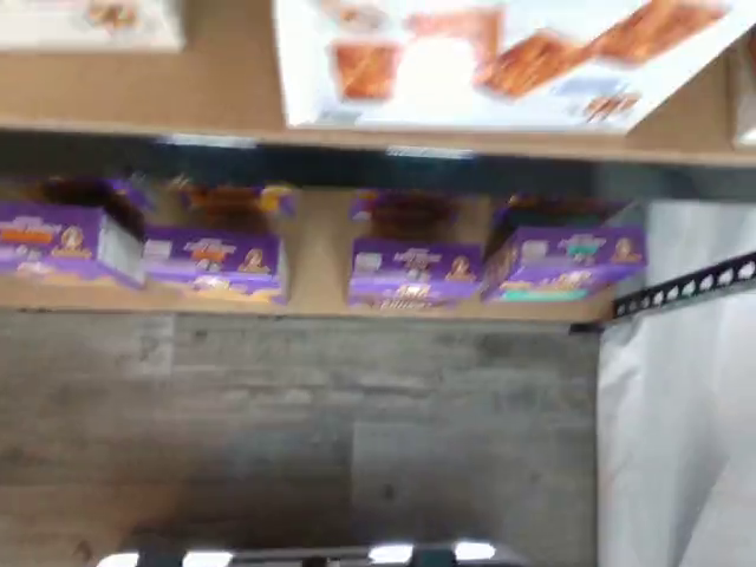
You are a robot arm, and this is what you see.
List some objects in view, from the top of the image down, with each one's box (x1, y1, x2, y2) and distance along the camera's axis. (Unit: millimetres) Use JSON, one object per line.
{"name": "white food box", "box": [275, 0, 756, 133], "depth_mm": 236}
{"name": "purple snack box", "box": [0, 202, 144, 288], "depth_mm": 716}
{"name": "white plastic sheet", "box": [598, 204, 756, 567], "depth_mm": 970}
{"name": "purple snack box", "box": [482, 227, 647, 301], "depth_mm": 756}
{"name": "purple snack box", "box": [144, 227, 286, 305], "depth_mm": 729}
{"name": "purple snack box", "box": [348, 239, 482, 309], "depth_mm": 741}
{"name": "black perforated metal bracket", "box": [613, 252, 756, 320], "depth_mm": 672}

